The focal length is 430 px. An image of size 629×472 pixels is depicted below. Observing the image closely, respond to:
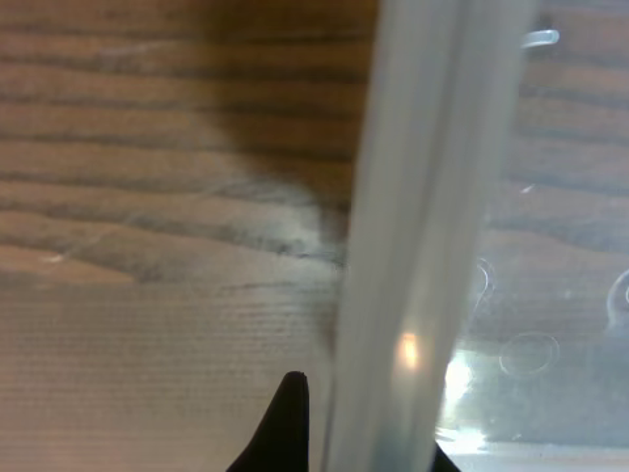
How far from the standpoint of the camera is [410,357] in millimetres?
147

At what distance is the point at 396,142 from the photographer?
0.115 metres

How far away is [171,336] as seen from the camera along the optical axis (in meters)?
0.150

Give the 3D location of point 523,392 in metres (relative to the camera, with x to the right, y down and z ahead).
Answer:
(0.078, 0.059, 0.152)

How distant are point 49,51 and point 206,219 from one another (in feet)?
0.186

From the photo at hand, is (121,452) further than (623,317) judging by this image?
Yes

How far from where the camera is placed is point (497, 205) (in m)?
0.120

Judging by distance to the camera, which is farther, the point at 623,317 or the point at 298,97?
the point at 623,317

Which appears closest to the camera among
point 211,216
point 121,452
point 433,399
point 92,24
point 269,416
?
point 269,416

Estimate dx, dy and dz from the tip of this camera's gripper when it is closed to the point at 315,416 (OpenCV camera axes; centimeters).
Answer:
(-0.7, 3.5, 6.9)

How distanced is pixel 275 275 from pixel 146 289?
4.3 centimetres

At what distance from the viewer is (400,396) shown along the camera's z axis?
156 mm

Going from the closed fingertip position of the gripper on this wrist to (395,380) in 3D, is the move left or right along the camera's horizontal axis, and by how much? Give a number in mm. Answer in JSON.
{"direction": "right", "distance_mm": 22}

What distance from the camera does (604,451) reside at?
163mm

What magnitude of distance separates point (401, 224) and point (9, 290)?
0.420 ft

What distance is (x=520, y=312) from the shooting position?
13.5 cm

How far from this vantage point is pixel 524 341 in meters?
0.140

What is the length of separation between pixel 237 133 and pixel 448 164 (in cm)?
5.9

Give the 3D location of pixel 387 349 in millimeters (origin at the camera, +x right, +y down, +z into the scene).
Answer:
(25, 39, 146)

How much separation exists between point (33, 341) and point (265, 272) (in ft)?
0.287

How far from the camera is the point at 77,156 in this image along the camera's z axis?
124mm

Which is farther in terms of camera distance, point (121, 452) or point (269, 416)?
point (121, 452)

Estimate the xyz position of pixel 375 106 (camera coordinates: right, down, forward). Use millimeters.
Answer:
(16, -34, 111)

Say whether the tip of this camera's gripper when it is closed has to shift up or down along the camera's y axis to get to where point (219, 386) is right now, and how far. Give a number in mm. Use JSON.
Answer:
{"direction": "down", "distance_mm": 21}

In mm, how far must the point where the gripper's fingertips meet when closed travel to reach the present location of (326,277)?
46

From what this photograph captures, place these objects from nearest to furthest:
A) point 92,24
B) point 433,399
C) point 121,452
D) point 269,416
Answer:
point 269,416
point 92,24
point 433,399
point 121,452
